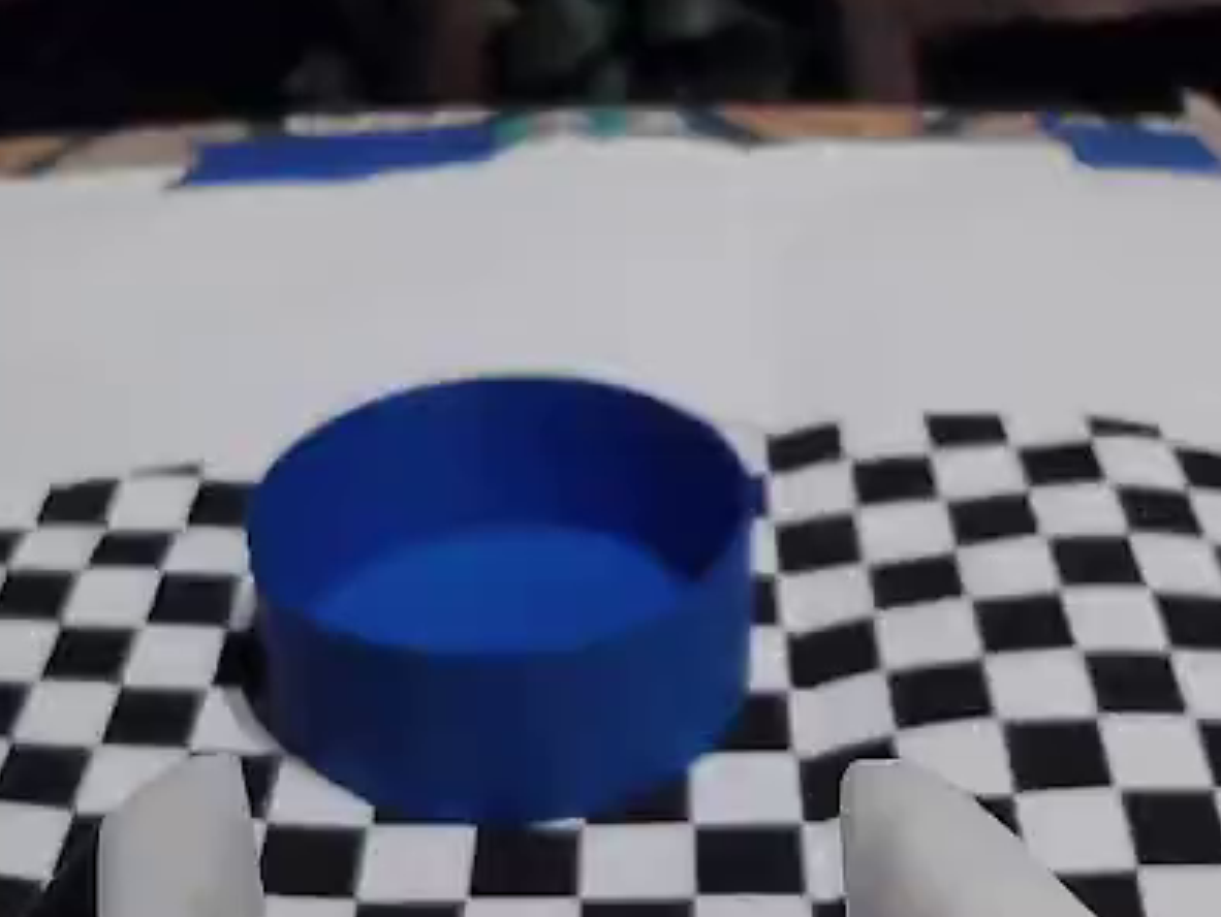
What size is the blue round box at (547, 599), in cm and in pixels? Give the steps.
Actual span ≈ 9.2 cm
Opposite edges: (258, 599), (751, 599)
Span in the image = 751 - 258 = 493 px
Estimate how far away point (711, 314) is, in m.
0.478
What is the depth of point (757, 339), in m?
0.465
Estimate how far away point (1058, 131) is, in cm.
59.9
